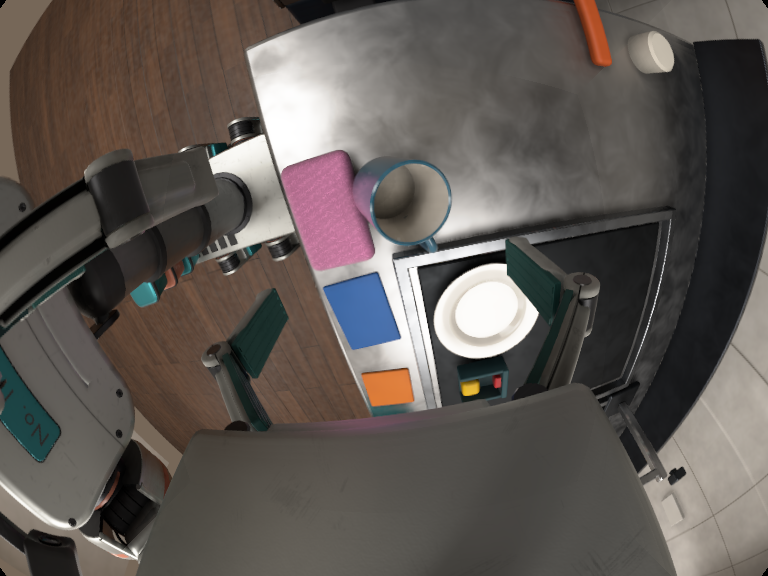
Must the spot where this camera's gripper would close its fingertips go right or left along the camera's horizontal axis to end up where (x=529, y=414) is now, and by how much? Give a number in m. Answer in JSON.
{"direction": "right", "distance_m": 0.023}

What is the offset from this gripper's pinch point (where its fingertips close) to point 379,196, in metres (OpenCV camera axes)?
(-0.009, -0.110, 0.175)

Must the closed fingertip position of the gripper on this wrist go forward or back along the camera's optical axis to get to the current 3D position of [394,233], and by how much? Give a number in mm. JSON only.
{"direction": "forward", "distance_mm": 143}

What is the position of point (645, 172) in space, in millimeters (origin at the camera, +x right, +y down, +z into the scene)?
(451, -199, 318)

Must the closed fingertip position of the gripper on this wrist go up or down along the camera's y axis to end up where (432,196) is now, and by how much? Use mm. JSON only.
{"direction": "up", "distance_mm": 101}

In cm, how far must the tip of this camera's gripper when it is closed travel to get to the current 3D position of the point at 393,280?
25.5

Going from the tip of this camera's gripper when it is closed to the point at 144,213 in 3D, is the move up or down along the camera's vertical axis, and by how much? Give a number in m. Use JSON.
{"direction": "up", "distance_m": 0.016}

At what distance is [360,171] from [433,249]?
4.96 inches

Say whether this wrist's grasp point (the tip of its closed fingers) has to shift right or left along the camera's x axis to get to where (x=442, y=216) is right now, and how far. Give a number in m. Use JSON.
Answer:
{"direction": "right", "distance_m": 0.060}

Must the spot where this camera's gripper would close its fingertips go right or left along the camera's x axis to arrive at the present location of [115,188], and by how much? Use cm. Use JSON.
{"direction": "left", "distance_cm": 7.6}

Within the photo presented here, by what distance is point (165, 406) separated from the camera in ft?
7.29

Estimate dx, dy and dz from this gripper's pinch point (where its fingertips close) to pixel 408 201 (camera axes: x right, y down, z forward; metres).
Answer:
(0.028, -0.109, 0.191)

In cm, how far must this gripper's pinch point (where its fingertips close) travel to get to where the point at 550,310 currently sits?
9.3

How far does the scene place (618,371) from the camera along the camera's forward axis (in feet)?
1.75

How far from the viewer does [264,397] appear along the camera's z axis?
1.98 meters

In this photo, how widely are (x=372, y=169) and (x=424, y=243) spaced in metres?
0.11

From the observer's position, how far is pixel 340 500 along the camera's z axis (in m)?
0.04

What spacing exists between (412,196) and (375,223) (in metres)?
0.11

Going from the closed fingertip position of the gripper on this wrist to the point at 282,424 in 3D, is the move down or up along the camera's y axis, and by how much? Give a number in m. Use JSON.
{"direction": "down", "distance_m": 0.039}

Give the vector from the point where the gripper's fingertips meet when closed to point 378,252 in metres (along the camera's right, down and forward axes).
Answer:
(-0.012, -0.046, 0.234)
